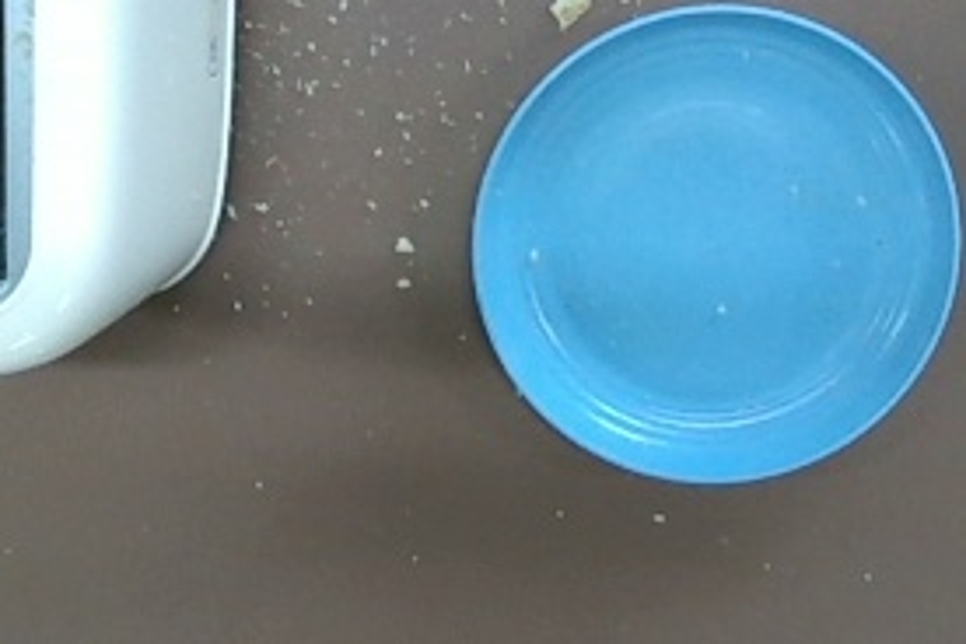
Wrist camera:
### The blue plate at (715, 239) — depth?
56.8 centimeters.

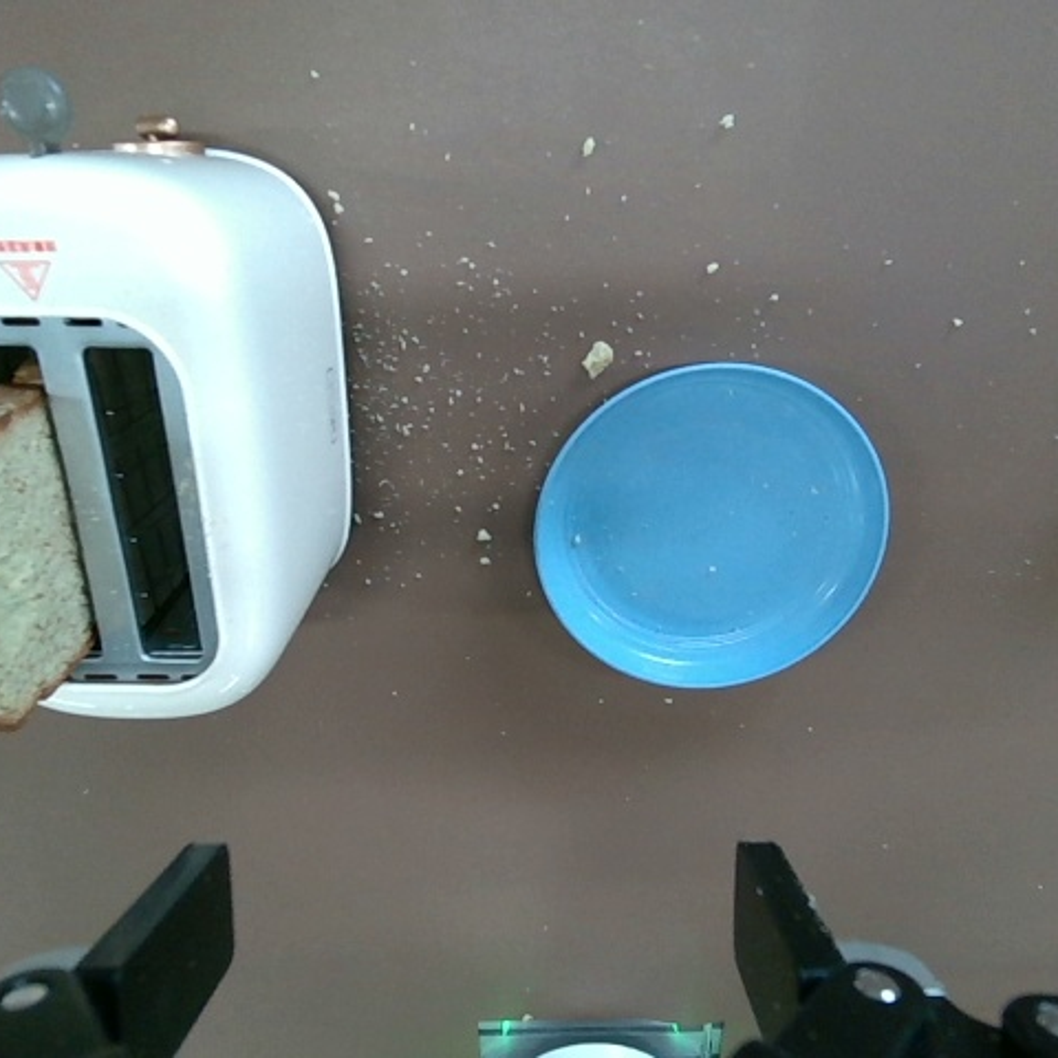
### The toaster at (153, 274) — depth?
28.8 centimeters.

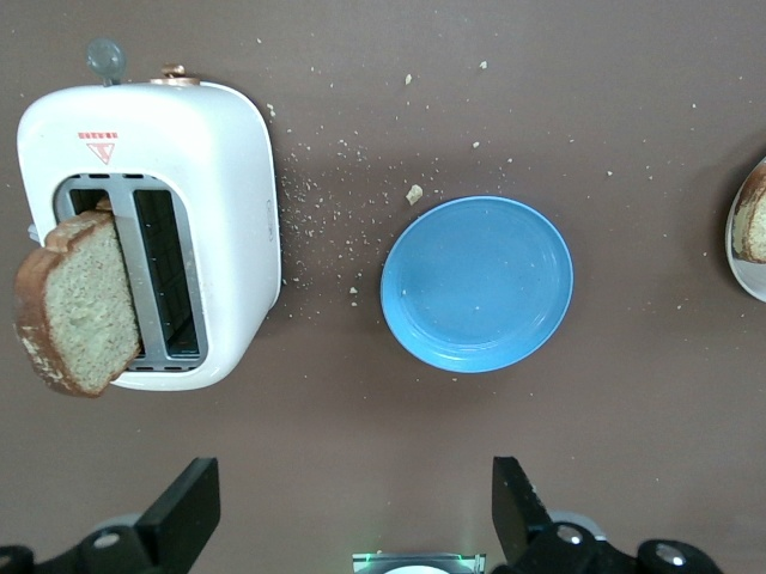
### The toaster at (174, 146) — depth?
28.7 centimeters.

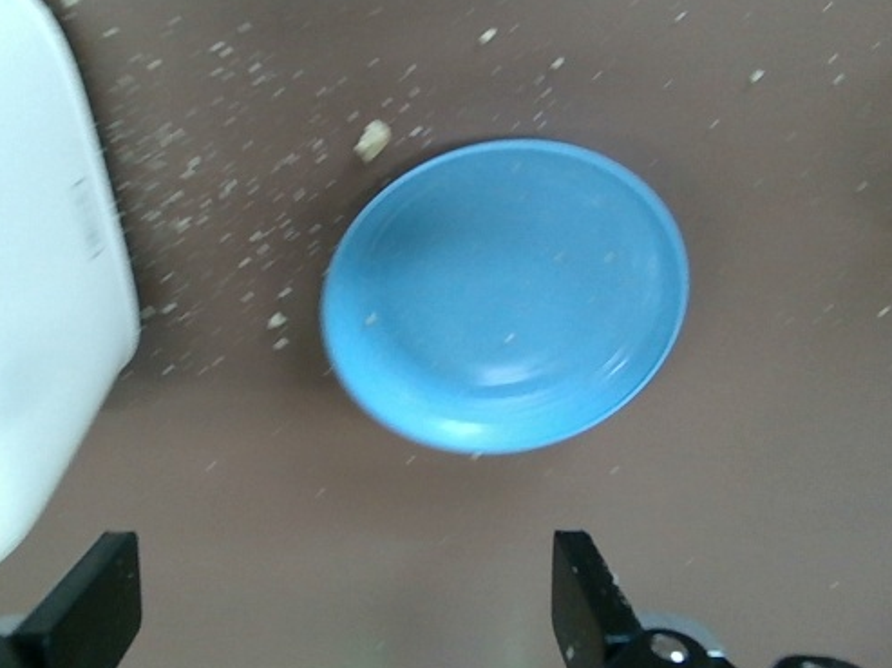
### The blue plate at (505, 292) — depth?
39.8 centimeters.

